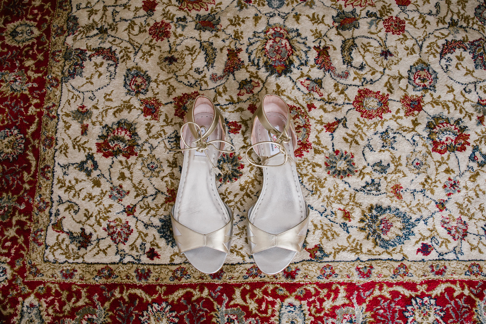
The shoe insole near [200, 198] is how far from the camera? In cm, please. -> 43.5
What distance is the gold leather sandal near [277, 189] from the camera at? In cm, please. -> 43.4
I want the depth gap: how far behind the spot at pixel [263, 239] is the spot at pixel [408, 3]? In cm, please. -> 8.6
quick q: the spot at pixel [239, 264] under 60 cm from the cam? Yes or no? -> Yes.
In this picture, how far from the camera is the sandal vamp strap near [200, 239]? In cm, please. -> 39.9
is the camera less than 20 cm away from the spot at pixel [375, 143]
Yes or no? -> No.
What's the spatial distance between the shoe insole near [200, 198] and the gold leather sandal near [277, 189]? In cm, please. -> 11.2
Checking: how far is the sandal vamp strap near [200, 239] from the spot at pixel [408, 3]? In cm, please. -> 49.7
